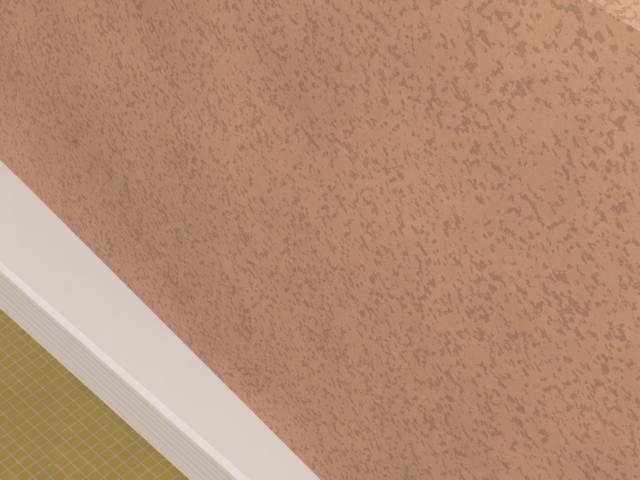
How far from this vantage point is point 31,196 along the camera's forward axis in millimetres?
532

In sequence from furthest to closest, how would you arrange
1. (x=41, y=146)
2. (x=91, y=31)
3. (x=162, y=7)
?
(x=41, y=146), (x=91, y=31), (x=162, y=7)

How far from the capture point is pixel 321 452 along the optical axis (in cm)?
42.3

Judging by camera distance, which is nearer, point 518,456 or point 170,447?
point 518,456

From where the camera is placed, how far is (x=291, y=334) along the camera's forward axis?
0.40m

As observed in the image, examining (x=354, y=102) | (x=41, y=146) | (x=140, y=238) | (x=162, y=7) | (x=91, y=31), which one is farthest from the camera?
(x=41, y=146)

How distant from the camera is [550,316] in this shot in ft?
0.95

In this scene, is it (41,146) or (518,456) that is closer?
(518,456)

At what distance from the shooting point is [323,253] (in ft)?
1.18

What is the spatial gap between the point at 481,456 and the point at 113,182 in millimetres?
176

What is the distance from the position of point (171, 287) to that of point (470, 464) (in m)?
0.15

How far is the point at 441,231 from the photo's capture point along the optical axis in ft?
1.01

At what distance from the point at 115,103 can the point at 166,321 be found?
0.293 ft

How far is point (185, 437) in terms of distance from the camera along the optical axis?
451mm

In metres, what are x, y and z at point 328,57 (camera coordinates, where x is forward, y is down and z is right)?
(0.314, -0.042, 0.002)

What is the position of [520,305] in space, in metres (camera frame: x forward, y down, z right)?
(0.298, 0.014, 0.044)

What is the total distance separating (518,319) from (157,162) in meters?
0.16

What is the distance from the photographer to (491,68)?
0.27 metres

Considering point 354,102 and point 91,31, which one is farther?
point 91,31

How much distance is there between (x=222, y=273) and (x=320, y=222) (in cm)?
7.5

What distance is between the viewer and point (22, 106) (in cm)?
49.7

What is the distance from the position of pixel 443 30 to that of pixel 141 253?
0.22 metres

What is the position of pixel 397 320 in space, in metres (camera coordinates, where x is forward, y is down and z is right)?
(0.345, 0.020, 0.020)
